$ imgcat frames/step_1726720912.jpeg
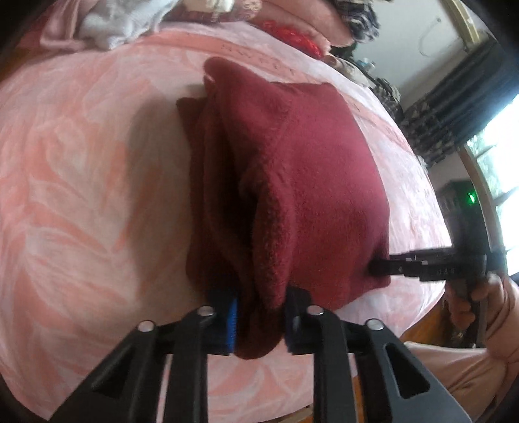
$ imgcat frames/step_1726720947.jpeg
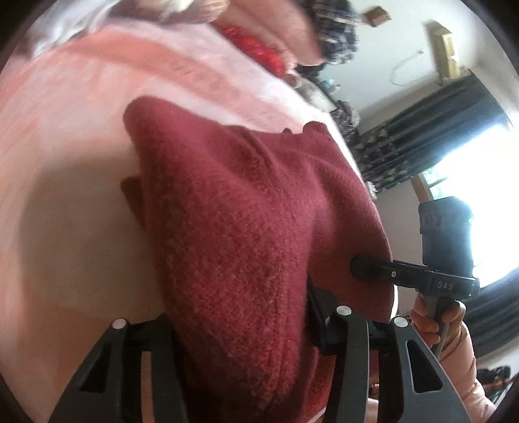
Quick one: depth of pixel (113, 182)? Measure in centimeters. 13.3 centimeters
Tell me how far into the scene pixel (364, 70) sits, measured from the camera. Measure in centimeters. 153.7 centimeters
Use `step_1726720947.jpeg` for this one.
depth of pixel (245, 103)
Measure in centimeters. 33.4 centimeters
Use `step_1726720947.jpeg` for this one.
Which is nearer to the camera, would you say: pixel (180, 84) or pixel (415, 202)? pixel (180, 84)
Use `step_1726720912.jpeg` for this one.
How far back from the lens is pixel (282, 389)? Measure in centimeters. 12.1 centimeters
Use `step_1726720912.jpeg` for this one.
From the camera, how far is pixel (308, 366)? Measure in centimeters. 13.9 centimeters
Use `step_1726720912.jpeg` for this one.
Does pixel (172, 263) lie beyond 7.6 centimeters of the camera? yes
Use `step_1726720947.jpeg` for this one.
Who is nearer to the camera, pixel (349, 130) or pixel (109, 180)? pixel (109, 180)
